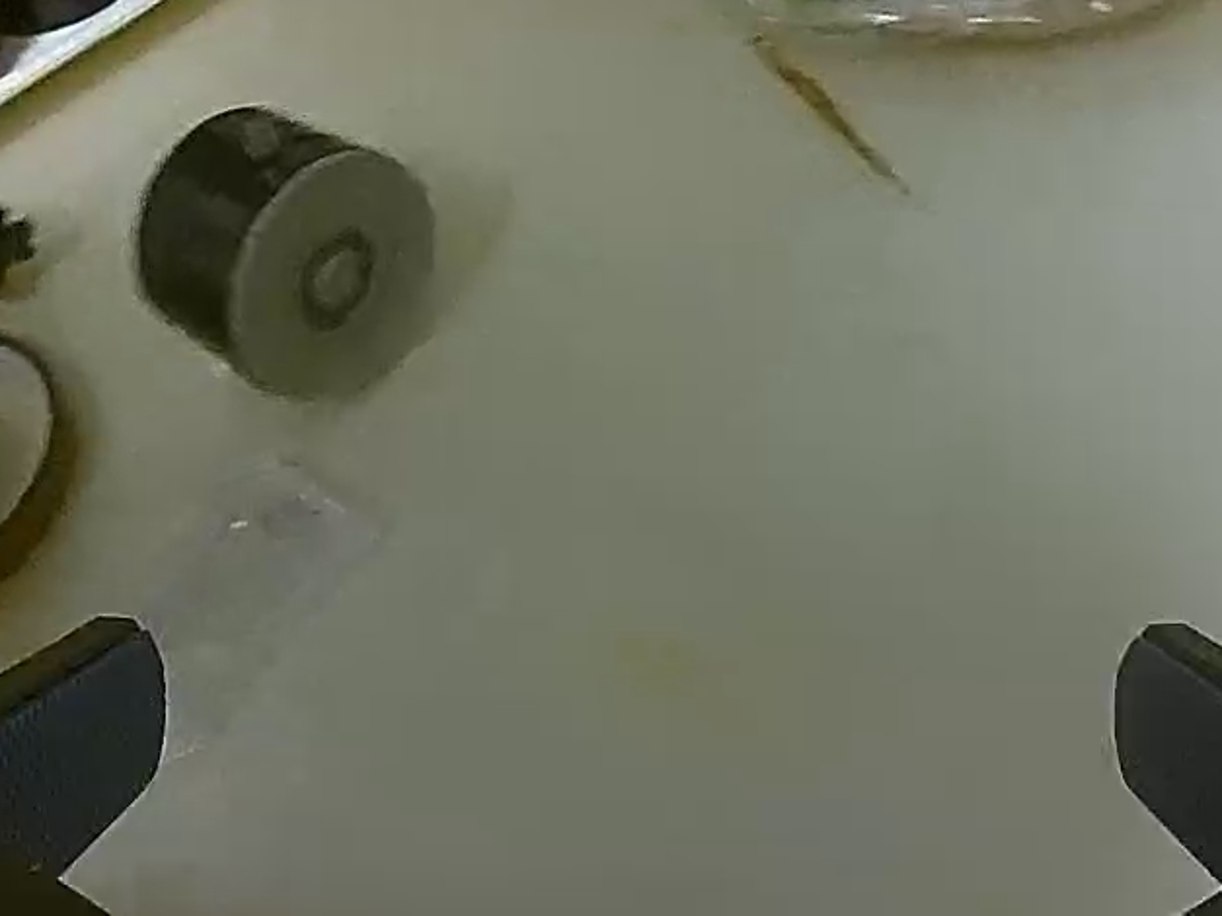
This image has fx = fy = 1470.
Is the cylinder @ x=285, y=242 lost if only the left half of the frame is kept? no
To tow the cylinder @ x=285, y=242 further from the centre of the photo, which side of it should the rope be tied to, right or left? left
